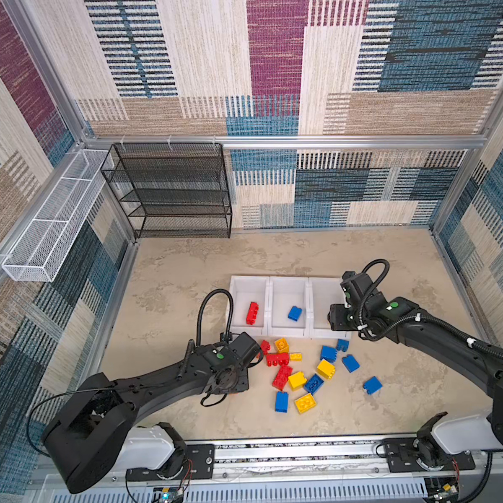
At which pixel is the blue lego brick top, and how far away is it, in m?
(342, 345), 0.907 m
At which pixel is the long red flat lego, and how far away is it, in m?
(274, 359), 0.878 m
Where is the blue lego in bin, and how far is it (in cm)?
(295, 313), 99.6 cm
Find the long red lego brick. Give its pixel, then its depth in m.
(253, 307), 0.993 m
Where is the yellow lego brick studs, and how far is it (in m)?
(282, 346), 0.894 m
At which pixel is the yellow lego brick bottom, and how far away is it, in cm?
(297, 380), 84.9 cm
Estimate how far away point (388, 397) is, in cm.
84.6
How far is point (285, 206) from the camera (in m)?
1.188
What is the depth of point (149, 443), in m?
0.568
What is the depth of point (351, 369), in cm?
88.6
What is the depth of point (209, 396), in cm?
68.2
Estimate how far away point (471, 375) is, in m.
0.493
